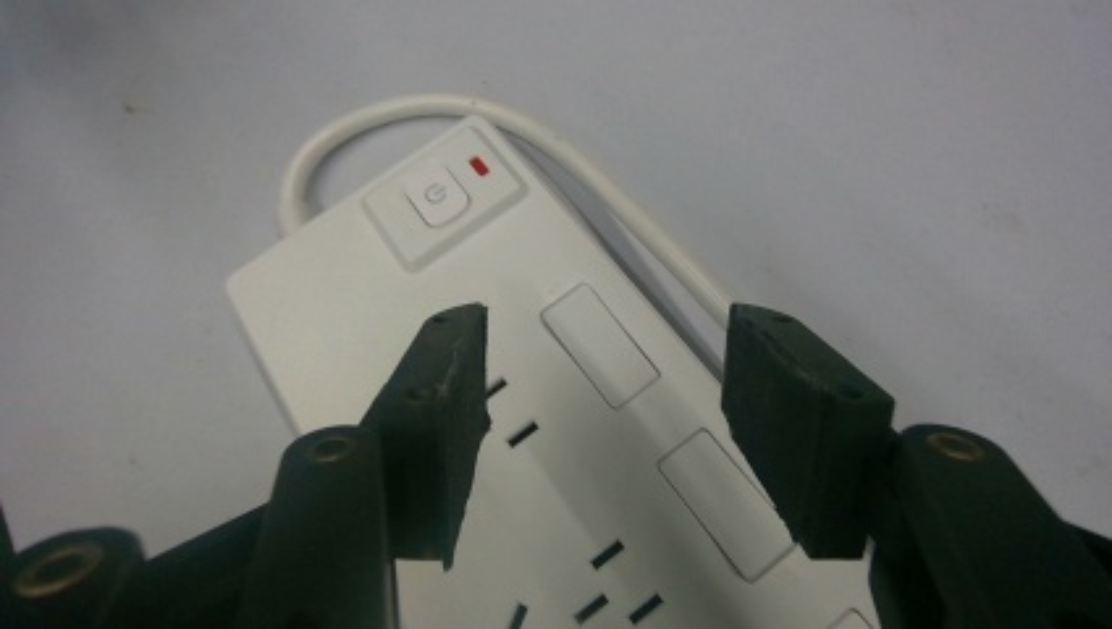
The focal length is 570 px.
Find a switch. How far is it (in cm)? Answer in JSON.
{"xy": [434, 190], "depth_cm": 14.7}
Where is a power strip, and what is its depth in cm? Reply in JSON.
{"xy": [622, 533], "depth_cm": 11.7}
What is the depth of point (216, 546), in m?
0.061
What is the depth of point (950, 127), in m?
0.167
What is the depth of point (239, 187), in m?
0.188
